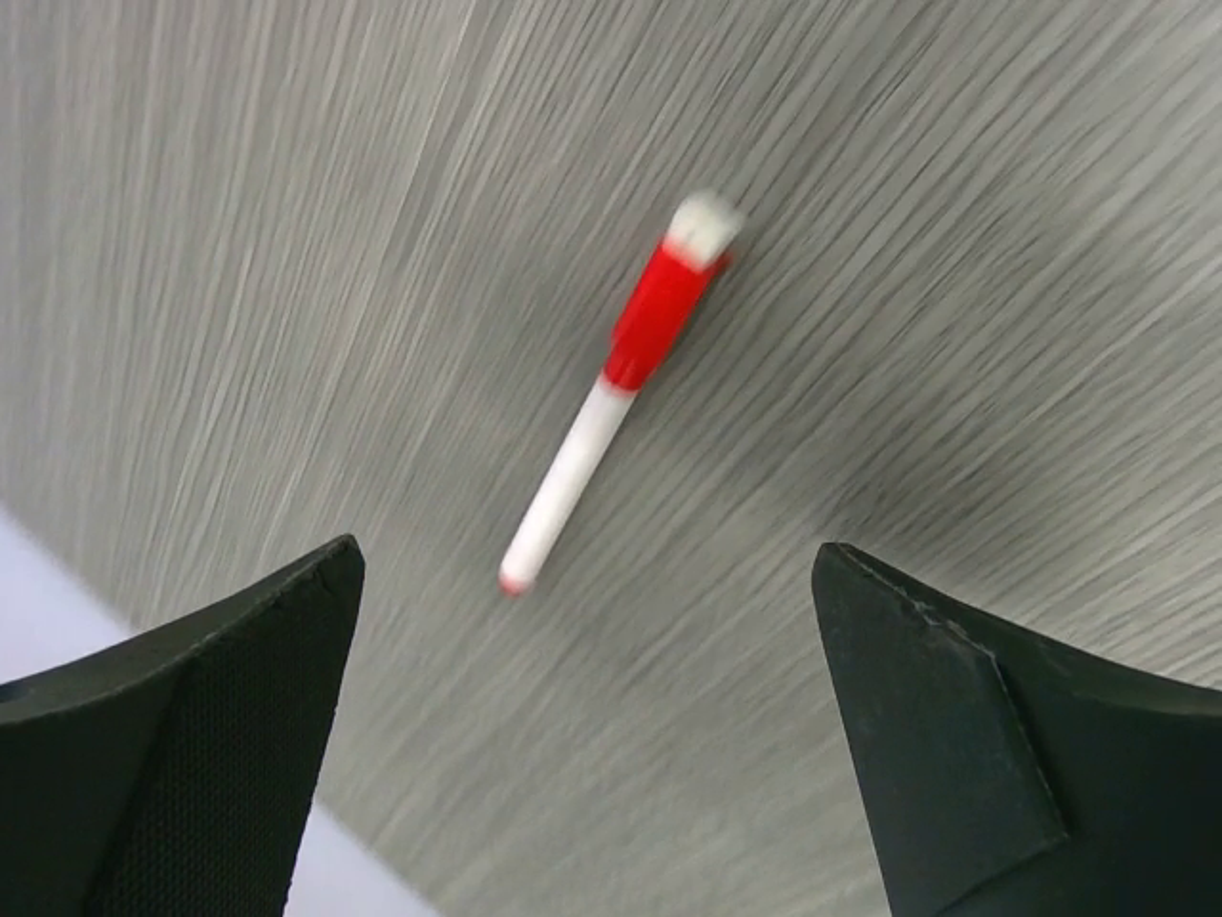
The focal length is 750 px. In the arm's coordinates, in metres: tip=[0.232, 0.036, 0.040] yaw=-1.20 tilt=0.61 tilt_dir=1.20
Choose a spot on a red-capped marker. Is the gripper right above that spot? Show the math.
Red-capped marker: at (690, 256)
Going straight down, the gripper lands at: (654, 490)
Gap right in the picture ≈ 0.011 m
Gap up in the picture ≈ 0.057 m
Picture right, in the arm's axes = (cos(yaw), sin(yaw)) = (cos(-1.20), sin(-1.20)) = (0.362, -0.932)
Picture up, in the arm's axes = (-sin(yaw), cos(yaw)) = (0.932, 0.362)
Move = gap right · picture right + gap up · picture up = 0.011 · (0.362, -0.932) + 0.057 · (0.932, 0.362) = (0.057, 0.010) m
Goal = tip + move = (0.232, 0.036) + (0.057, 0.010) = (0.289, 0.046) m
Distance to move = √(0.057² + 0.010²) = 0.058 m
Lined up (within 0.02 m)? 0.058 ≥ 0.02, so no
